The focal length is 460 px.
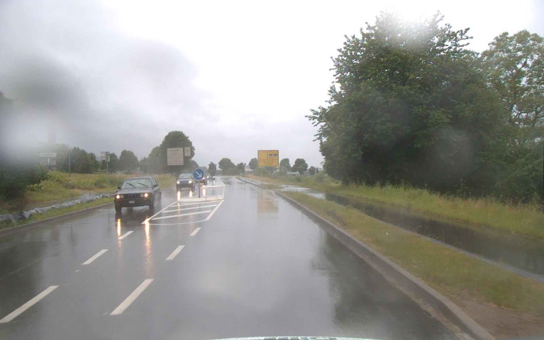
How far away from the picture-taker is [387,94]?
32.0m

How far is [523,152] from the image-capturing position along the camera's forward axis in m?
34.2

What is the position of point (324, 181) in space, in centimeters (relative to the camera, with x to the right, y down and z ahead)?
(471, 129, 4451)

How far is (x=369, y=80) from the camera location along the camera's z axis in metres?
38.1

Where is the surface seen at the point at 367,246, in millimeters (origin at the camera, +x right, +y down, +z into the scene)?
(1768, 1465, 8872)

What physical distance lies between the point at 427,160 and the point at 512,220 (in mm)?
23204

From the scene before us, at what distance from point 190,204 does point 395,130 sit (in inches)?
604

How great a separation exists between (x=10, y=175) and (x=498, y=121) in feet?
102

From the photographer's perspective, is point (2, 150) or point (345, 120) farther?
point (345, 120)

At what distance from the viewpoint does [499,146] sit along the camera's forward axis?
30.5 meters

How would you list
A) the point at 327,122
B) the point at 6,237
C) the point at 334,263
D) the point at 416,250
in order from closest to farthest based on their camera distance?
the point at 334,263 → the point at 416,250 → the point at 6,237 → the point at 327,122

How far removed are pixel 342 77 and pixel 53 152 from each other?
23.6 metres

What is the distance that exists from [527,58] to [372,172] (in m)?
16.6

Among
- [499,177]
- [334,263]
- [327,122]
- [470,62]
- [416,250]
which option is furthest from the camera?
[327,122]

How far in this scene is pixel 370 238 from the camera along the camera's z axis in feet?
31.7

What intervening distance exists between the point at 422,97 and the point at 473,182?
24.6 feet

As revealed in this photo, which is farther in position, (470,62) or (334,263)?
(470,62)

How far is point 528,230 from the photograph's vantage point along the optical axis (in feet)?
35.3

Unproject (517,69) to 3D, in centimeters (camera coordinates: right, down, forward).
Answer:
(2020, -782, 3836)

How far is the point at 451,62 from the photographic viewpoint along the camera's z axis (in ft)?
106

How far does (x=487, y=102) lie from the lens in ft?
112

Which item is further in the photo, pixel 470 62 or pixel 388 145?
pixel 388 145

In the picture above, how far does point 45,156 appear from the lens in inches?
1395
